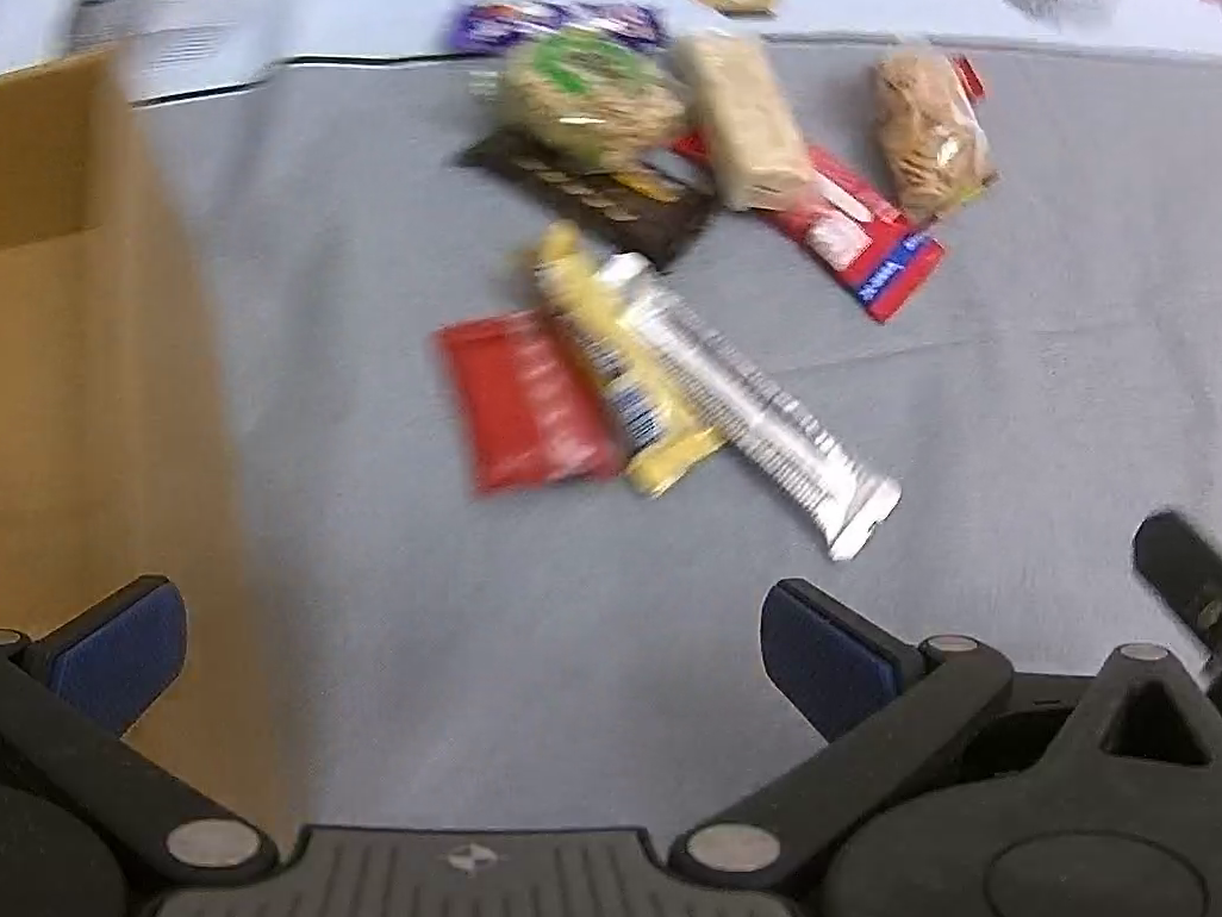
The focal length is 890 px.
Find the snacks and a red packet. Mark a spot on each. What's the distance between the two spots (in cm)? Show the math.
Snacks: at (659, 243), depth ≈ 38.7 cm
Red packet: at (528, 398), depth ≈ 35.8 cm
Gap across the image ≈ 9.1 cm
Depth gap = 38.7 - 35.8 = 2.9 cm
Distance = √(gap across the image² + depth gap²) = √(9.1² + 2.9²) = 9.6 cm
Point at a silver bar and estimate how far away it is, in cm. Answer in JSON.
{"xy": [754, 409], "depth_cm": 35.0}
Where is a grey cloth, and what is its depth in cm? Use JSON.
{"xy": [1101, 350], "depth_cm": 37.5}
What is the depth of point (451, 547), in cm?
33.6
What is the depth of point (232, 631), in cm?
28.4
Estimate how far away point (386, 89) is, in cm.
43.8
